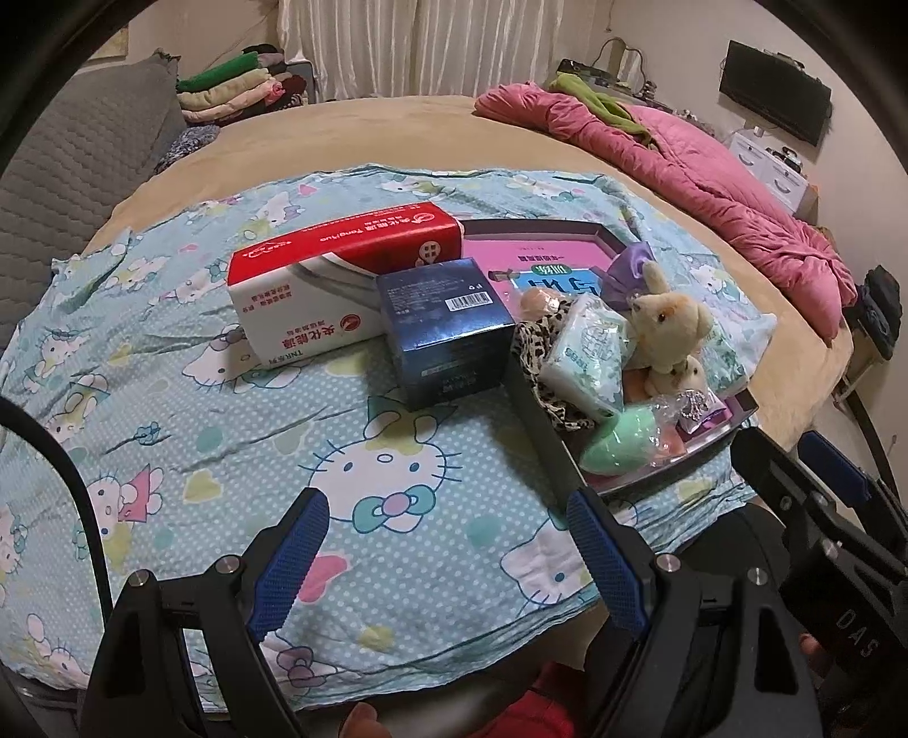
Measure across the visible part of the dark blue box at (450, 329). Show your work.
True size: about 9.6 cm
Opposite edges: (433, 264), (467, 395)
Apparent size = sqrt((467 - 433)^2 + (395 - 264)^2) = 135 px
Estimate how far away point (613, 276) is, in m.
0.226
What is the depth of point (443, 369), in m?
0.221
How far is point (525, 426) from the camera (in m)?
0.237
